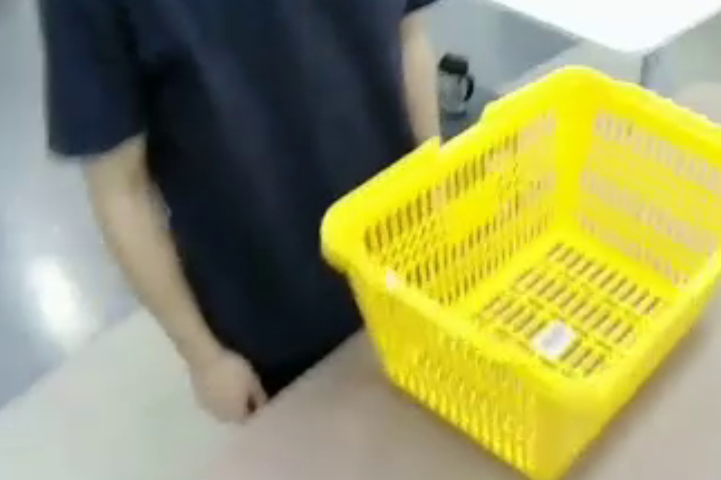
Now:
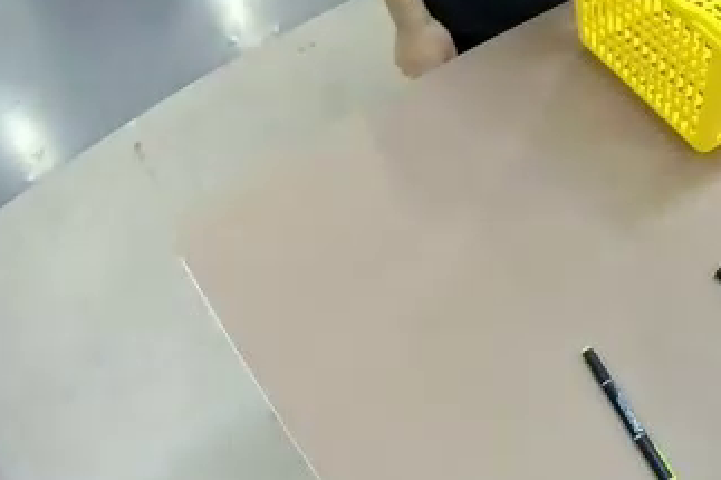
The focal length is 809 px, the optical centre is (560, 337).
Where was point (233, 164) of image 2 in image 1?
out of view
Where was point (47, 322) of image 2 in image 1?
out of view
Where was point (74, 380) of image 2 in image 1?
out of view
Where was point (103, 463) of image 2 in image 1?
out of view
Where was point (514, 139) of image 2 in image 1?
out of view
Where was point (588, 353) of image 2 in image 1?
out of view
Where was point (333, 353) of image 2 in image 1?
out of view
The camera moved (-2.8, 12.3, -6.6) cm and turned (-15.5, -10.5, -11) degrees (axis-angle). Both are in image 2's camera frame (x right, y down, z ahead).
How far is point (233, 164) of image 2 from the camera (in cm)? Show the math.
Same point in image 1: out of view, so can't triangulate
Estimated depth ≈ 176.9 cm
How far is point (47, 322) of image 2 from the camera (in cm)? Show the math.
Same point in image 1: out of view, so can't triangulate
Estimated depth ≈ 157.4 cm
